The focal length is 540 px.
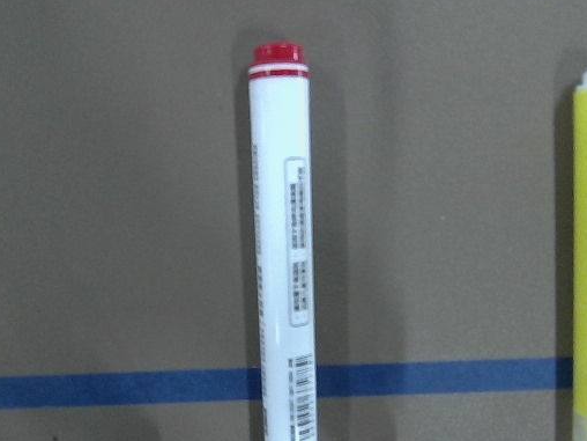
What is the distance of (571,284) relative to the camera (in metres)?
0.163

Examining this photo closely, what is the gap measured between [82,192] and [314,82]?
7.3 centimetres

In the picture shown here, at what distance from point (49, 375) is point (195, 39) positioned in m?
0.106

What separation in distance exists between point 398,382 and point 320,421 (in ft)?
0.086

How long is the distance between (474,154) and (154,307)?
0.102 m

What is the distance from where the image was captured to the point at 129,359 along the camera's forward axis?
0.156 metres

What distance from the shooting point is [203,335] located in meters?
0.157

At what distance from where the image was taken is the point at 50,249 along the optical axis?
0.496 ft

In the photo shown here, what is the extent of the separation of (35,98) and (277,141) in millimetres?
70

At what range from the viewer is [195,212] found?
0.153 metres

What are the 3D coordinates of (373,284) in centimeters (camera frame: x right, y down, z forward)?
(2.4, 1.9, 15.9)

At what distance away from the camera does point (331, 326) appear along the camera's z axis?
15.9 cm

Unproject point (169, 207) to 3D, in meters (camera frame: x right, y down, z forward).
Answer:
(-0.036, -0.004, 0.152)

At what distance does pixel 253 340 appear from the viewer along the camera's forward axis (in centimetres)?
15.8

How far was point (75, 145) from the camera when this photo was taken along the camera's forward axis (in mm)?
148

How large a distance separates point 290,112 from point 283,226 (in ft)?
0.095

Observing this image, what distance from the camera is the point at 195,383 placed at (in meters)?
0.158

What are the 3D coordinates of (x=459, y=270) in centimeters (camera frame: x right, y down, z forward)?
(4.9, 1.5, 16.0)
